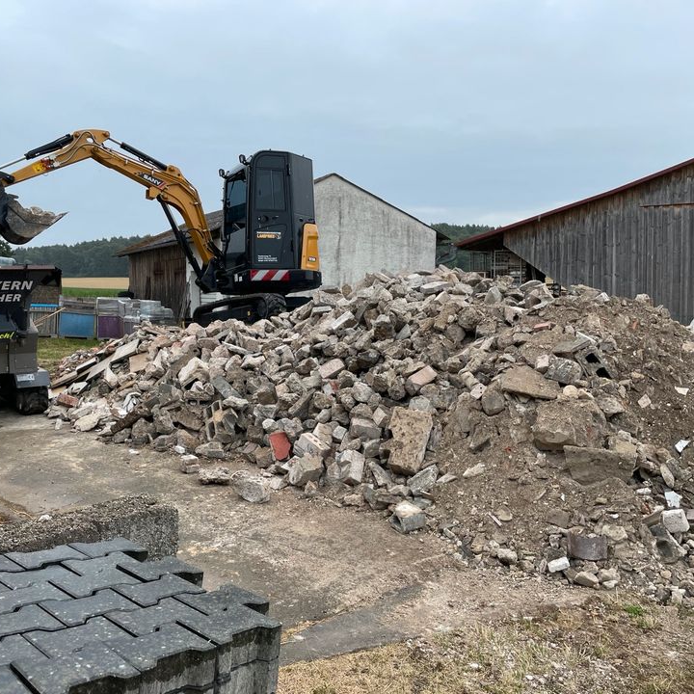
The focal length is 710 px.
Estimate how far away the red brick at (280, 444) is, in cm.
752.3
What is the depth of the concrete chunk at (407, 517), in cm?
574.2
